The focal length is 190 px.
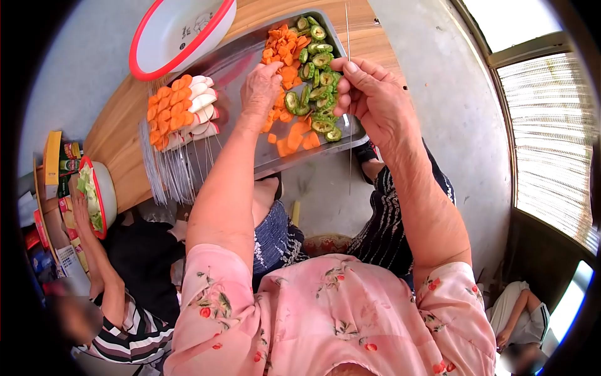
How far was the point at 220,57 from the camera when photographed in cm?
34.8

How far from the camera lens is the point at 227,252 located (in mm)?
194

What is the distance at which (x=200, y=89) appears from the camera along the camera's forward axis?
1.107ft

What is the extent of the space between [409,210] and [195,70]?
537 millimetres

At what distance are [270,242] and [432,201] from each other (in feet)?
0.874

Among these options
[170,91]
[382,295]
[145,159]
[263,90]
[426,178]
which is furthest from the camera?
[145,159]

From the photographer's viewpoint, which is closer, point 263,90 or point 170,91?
point 263,90

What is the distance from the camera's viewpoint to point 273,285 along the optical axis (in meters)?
0.277

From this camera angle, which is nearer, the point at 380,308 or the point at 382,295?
the point at 380,308

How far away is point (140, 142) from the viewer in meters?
0.425

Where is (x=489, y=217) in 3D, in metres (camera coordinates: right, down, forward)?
(0.940, 0.174, 0.683)

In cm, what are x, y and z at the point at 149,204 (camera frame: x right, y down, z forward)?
(-90.5, 11.0, 78.2)

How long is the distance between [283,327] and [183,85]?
0.493 m

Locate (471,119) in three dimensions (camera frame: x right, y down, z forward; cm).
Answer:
(72.3, -29.6, 61.3)

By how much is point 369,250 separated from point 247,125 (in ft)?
1.058

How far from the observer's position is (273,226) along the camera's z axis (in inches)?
13.71

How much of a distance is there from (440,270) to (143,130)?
79.8 cm

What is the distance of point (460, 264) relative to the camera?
0.184 meters

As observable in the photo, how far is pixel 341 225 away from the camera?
0.764 meters

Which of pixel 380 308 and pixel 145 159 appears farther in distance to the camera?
pixel 145 159

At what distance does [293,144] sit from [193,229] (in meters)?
0.262

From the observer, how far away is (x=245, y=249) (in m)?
0.228

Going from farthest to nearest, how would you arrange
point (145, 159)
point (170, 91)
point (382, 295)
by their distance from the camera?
point (145, 159) → point (170, 91) → point (382, 295)
